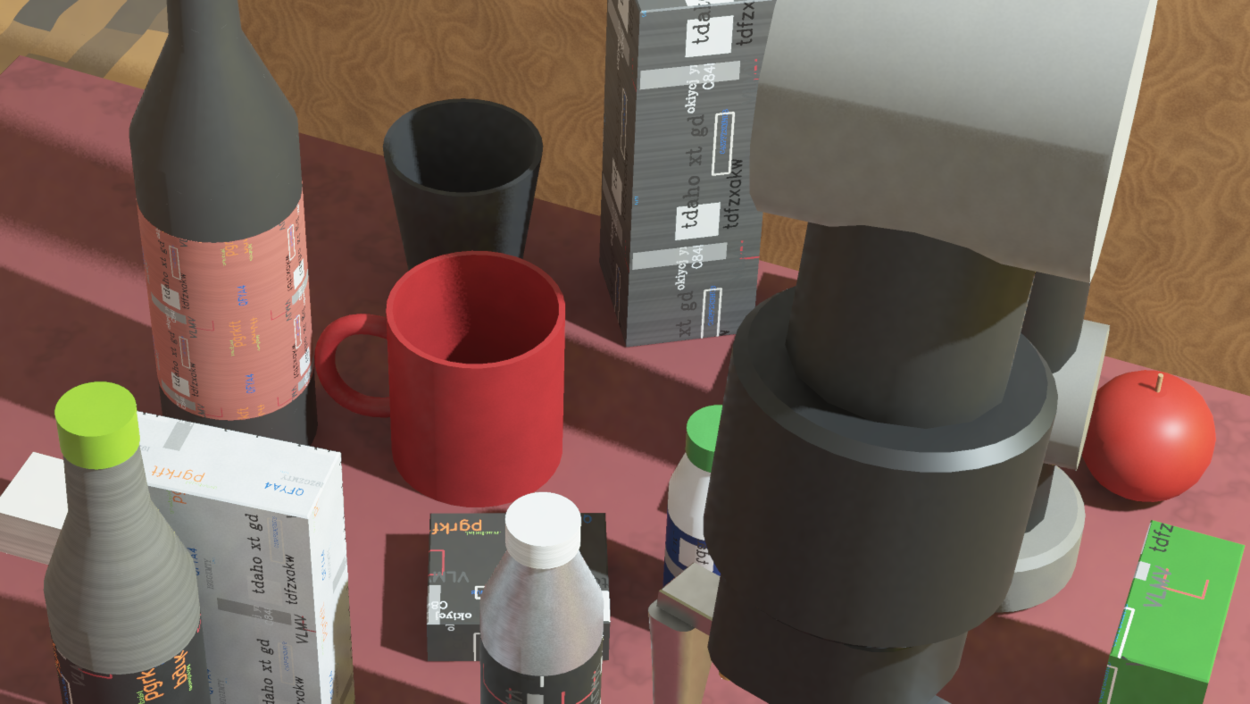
Input: Is the cup at (462, 163)'s width under 0.13 metres?
Options: No | Yes
Output: Yes
Input: How far is the bottle at (119, 568) to the cup at (462, 163)?
Options: 0.9 metres | 0.4 metres | 0.6 metres | 0.3 metres
Output: 0.4 metres
